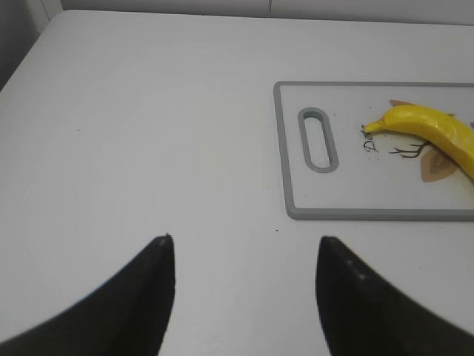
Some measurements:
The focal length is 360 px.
<question>Tell me the width of the handle in the real world. (Unit: centimeters) Just the number.</question>
<answer>4.1</answer>
